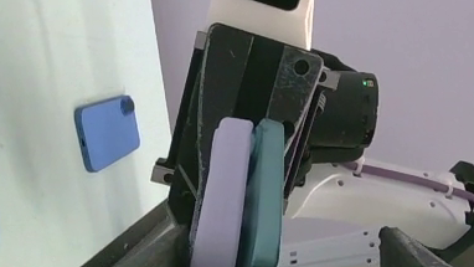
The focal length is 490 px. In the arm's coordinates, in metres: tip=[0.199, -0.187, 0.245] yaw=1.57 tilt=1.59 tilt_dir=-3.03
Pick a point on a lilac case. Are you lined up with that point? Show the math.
Lilac case: at (216, 241)
Going straight down, the gripper lands: left of the image
Offset right in the image ≈ -0.015 m (measured parallel to the ground, though from here the point appears right of the landing spot)
Offset up in the image ≈ -0.012 m
Image right, in the arm's axes = (cos(yaw), sin(yaw)) = (cos(1.57), sin(1.57)) = (0.001, 1.000)
Image up, in the arm's axes = (-sin(yaw), cos(yaw)) = (-1.000, 0.001)
Move = offset right * image right + offset up * image up = -0.015 * (0.001, 1.000) + (-0.012) * (-1.000, 0.001) = (0.012, -0.015) m
Goal = tip + move = (0.199, -0.187) + (0.012, -0.015) = (0.211, -0.202) m
Distance to move = sqrt(0.012^2 + (-0.015)^2) = 0.019 m
Lined up (within 0.02 m)? 0.019 < 0.02, so yes
